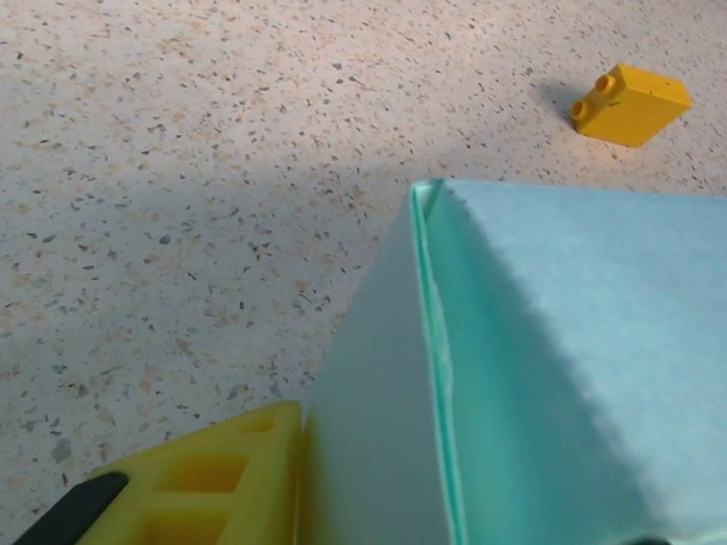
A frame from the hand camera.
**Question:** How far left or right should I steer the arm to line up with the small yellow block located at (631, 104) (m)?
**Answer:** right 0.131

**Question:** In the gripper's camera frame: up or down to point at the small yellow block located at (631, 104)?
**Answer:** up

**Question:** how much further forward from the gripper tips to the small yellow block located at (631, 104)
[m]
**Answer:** 0.158

